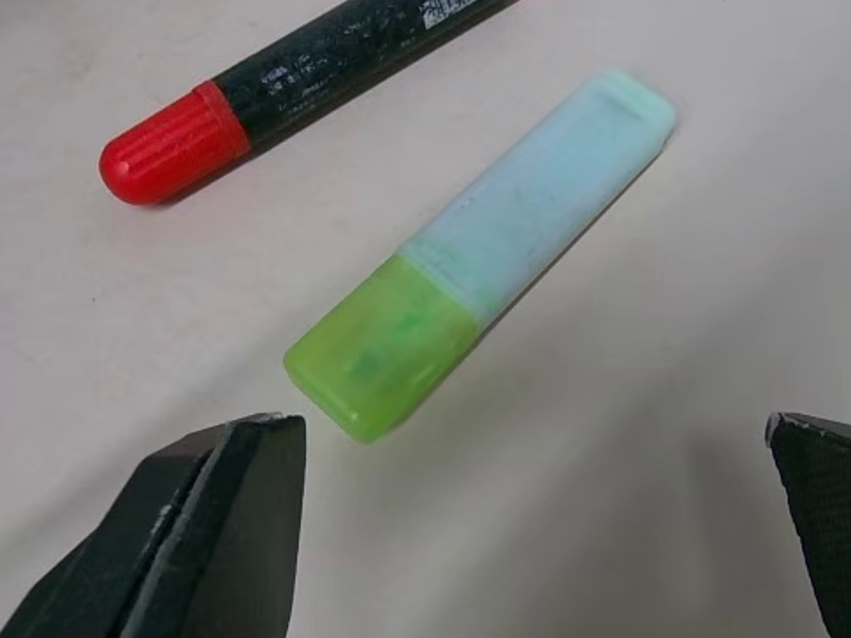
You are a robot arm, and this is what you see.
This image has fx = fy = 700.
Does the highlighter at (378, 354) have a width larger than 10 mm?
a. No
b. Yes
b
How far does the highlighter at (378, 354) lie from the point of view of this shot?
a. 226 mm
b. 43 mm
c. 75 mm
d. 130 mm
d
